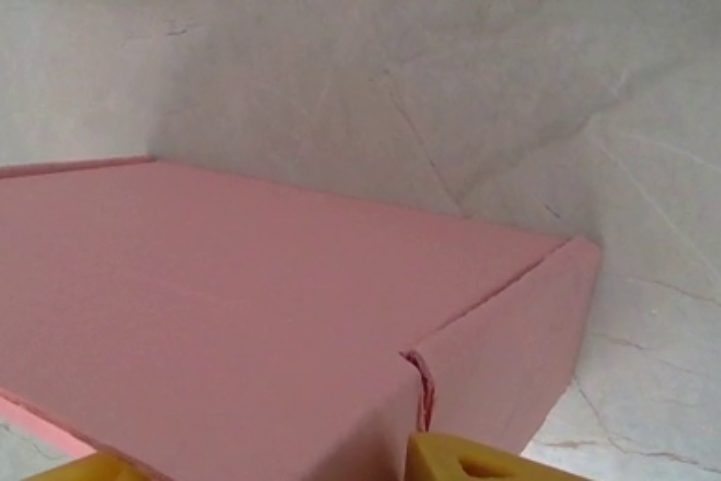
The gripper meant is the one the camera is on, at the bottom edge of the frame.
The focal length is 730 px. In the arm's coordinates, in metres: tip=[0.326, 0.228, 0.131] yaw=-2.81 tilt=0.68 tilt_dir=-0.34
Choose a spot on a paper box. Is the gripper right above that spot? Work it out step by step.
Paper box: pixel (250, 337)
Going straight down, the gripper lands at: (527, 310)
Gap right in the image: about -0.012 m
Gap up in the image: about 0.015 m (as if seen from straight overhead; perspective puts the point's pixel below the landing spot)
Image right, in the arm's axes = (cos(yaw), sin(yaw)) = (cos(-2.81), sin(-2.81)) = (-0.946, -0.326)
Image up, in the arm's axes = (-sin(yaw), cos(yaw)) = (0.326, -0.946)
Move = gap right * image right + gap up * image up = -0.012 * (-0.946, -0.326) + 0.015 * (0.326, -0.946) = (0.016, -0.010) m
Target = tip + move = (0.326, 0.228) + (0.016, -0.010) = (0.342, 0.218) m
Distance to move = sqrt(0.016^2 + (-0.010)^2) = 0.019 m
Lined up (within 0.02 m)? 0.019 < 0.02, so yes
